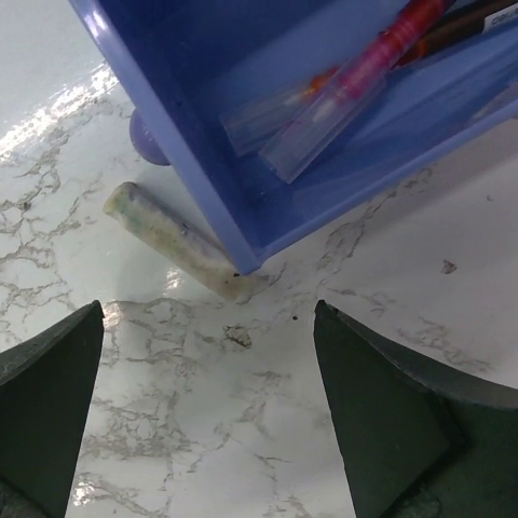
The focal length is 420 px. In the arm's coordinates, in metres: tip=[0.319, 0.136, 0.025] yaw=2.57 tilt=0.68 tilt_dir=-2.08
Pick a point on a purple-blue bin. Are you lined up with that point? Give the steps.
Purple-blue bin: at (189, 59)
Going straight down, the gripper lands at: (209, 306)
Error right in the picture ≈ -0.007 m
Error up in the picture ≈ 0.088 m
Picture right, in the arm's axes = (cos(yaw), sin(yaw)) = (cos(2.57), sin(2.57)) = (-0.841, 0.541)
Picture up, in the arm's axes = (-sin(yaw), cos(yaw)) = (-0.541, -0.841)
Move = error right · picture right + error up · picture up = -0.007 · (-0.841, 0.541) + 0.088 · (-0.541, -0.841) = (-0.042, -0.078) m
Goal = tip + move = (0.319, 0.136) + (-0.042, -0.078) = (0.277, 0.058) m
Length of the move = √((-0.042)² + (-0.078)²) = 0.089 m
Lined up (within 0.02 m)? 0.089 ≥ 0.02, so no
